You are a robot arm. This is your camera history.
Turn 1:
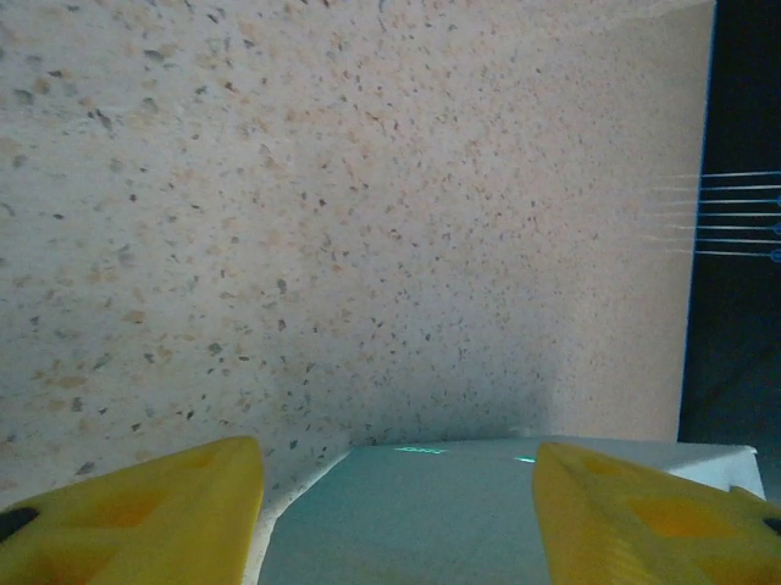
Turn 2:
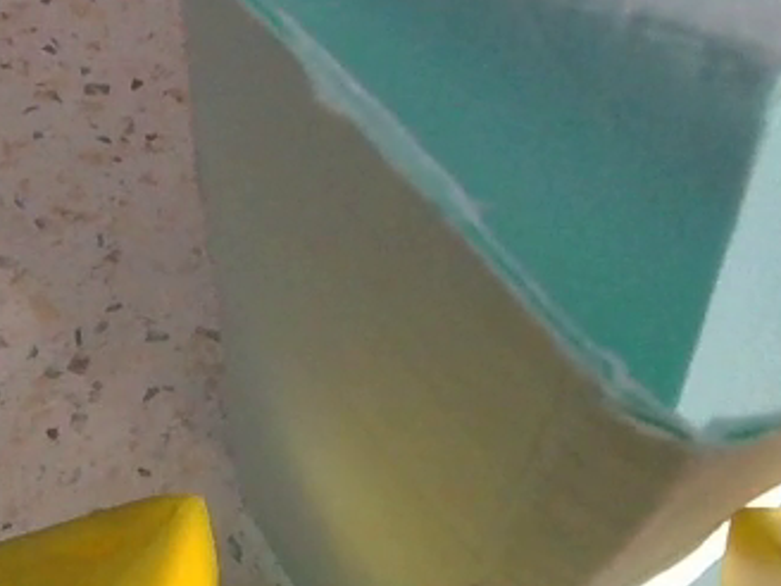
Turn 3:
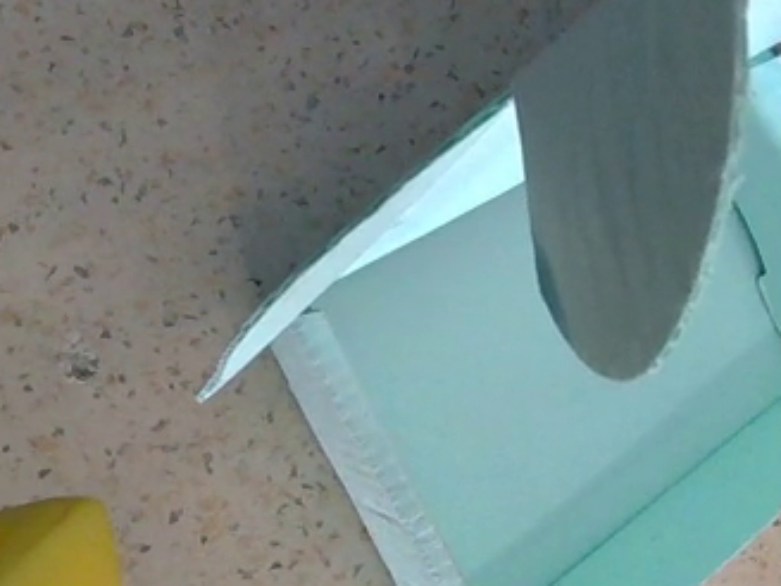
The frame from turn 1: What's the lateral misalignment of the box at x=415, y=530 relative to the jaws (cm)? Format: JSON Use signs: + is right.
{"right_cm": 0.5}
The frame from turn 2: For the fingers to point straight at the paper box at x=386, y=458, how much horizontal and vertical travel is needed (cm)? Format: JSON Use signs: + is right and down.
{"right_cm": -0.7, "down_cm": -1.8}
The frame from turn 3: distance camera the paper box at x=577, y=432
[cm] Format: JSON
{"estimate_cm": 25.3}
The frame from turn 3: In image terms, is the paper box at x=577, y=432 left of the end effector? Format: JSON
{"estimate": false}
